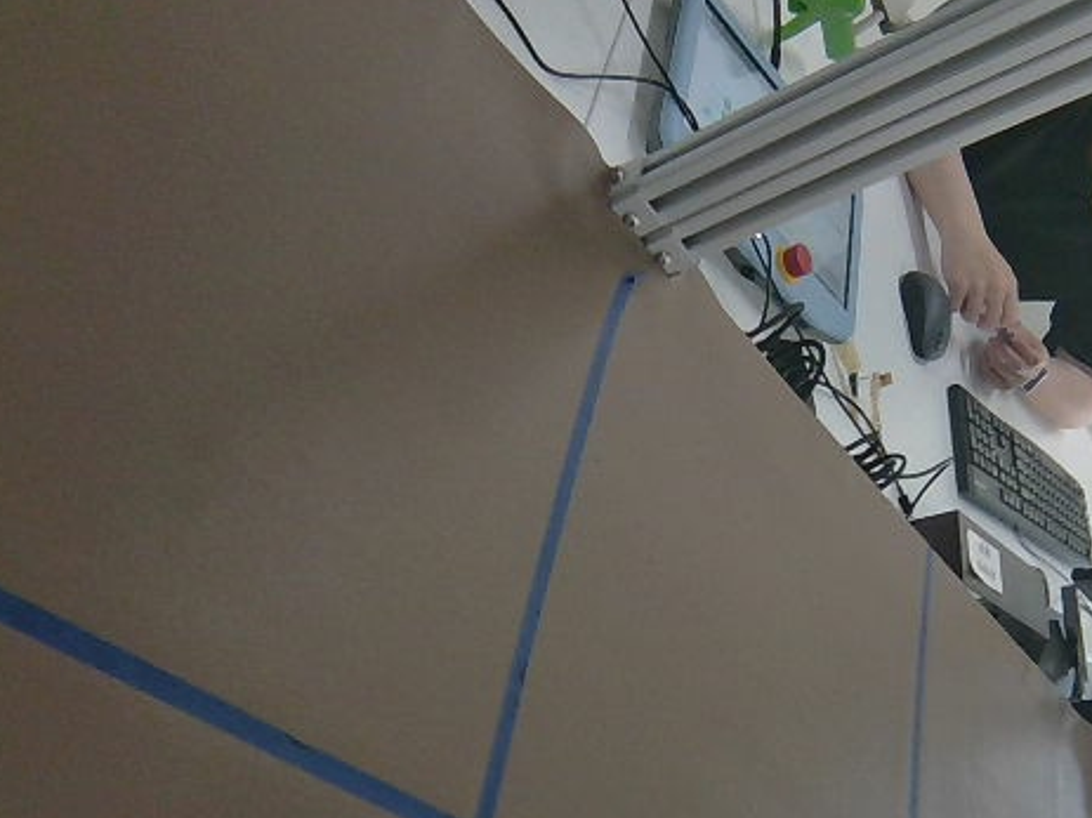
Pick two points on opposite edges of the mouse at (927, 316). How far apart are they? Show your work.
Real size ~ 10.0 cm
Edge pixels: (919, 272), (936, 358)
Size in pixels = sqrt((936 - 919)**2 + (358 - 272)**2) = 88 px
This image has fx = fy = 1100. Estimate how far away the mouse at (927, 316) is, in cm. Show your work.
Depth = focal length * real size / size in pixels = 1100 * 10.0 / 88 = 125.0 cm
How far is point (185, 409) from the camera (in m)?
0.41
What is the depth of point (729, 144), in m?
0.60
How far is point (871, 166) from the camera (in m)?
0.59
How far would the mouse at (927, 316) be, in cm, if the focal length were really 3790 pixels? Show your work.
Depth = focal length * real size / size in pixels = 3790 * 10.0 / 88 = 430.7 cm
